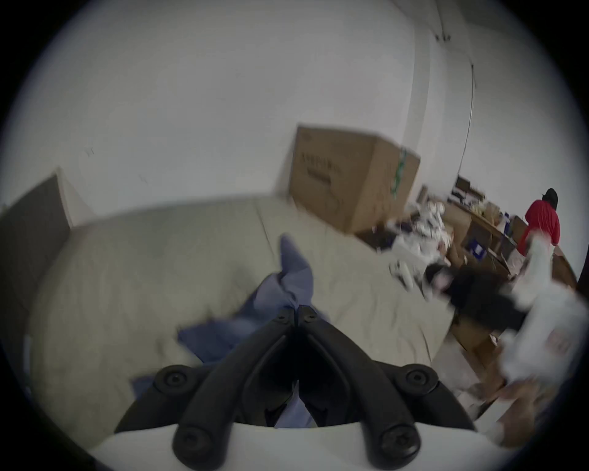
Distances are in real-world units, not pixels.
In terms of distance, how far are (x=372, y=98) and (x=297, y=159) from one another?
0.948 metres

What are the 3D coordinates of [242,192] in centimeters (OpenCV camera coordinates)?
(-32.6, -27.6, 104.1)

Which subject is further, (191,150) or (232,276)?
(191,150)

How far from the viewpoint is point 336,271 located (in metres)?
0.552

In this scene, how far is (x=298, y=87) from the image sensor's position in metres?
0.823

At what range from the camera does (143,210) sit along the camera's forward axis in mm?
709

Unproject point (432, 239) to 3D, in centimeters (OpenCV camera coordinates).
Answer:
(64.9, 1.7, 65.8)

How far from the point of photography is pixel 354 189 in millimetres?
736

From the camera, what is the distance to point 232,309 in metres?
0.375

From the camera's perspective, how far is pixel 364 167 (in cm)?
66.4

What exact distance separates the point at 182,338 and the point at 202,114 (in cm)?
95.6

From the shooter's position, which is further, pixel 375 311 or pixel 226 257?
pixel 226 257

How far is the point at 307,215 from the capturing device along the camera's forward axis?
897 millimetres

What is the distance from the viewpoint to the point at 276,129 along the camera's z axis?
3.051 feet

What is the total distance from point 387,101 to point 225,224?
5.812ft

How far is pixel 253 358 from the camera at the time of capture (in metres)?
0.060

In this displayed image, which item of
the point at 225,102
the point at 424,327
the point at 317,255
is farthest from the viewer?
the point at 225,102

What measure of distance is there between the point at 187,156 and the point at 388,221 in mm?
1119

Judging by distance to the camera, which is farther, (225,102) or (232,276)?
(225,102)

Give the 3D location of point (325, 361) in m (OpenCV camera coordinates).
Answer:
(0.014, 0.056, 0.064)

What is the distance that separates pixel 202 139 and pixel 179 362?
952mm

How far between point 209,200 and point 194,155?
0.873 ft

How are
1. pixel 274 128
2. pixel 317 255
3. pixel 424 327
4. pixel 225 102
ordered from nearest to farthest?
pixel 424 327 < pixel 317 255 < pixel 225 102 < pixel 274 128
